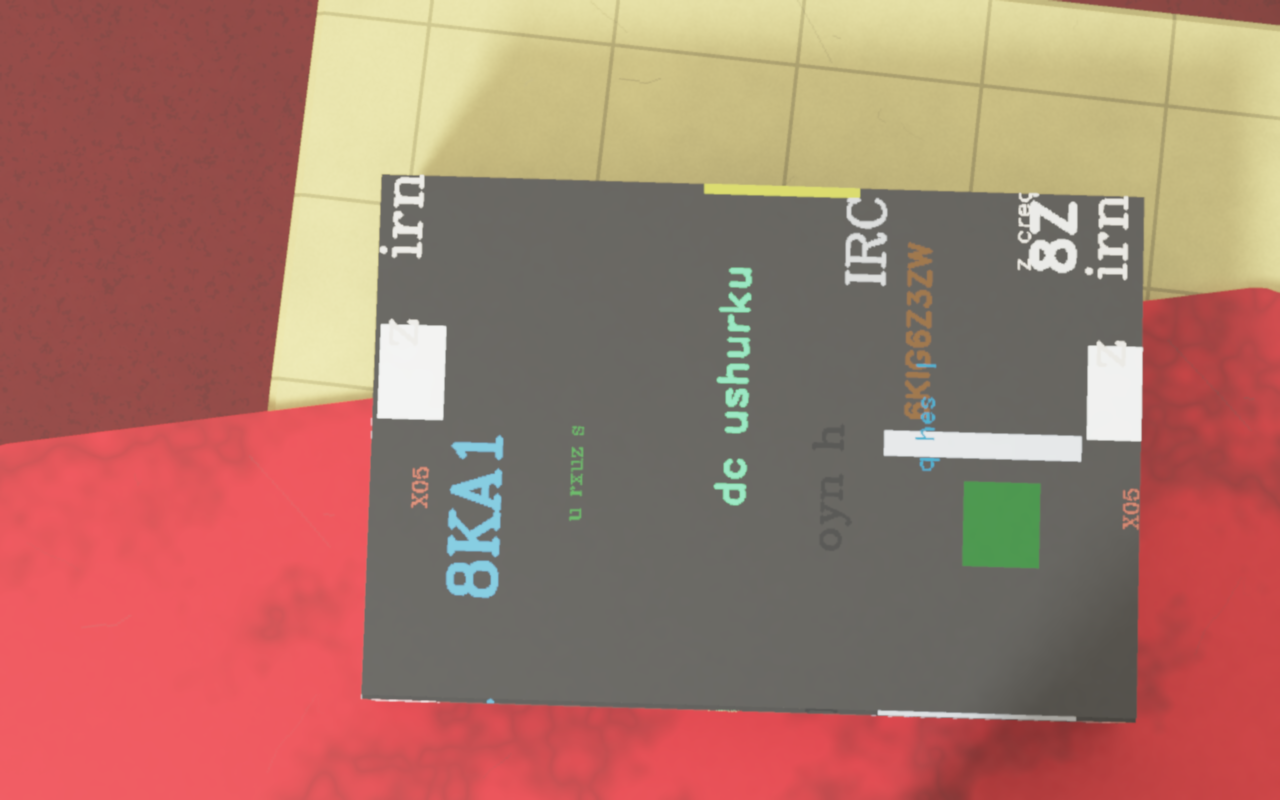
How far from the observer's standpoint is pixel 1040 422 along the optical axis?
772 mm

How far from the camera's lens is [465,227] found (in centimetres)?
77.7

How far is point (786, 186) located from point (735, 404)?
0.178 feet

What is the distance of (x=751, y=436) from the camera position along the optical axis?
77.2cm

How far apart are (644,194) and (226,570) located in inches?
5.52

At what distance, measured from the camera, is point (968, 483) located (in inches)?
30.35

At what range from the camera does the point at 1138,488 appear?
77.1cm

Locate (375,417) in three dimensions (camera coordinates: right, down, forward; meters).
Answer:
(-0.063, 0.004, 0.773)

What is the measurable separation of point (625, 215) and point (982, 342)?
0.09 metres

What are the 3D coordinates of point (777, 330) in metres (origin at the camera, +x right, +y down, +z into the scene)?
(0.033, -0.017, 0.775)

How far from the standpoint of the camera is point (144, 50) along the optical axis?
152.7cm

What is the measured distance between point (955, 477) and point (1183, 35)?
13.5 cm

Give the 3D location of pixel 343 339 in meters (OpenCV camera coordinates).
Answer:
(-0.074, -0.015, 0.810)

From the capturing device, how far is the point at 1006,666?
2.515 ft

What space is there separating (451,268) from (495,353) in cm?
2.3

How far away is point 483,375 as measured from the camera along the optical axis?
0.77 meters

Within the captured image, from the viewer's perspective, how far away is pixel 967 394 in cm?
77.3

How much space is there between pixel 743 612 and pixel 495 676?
0.199 feet
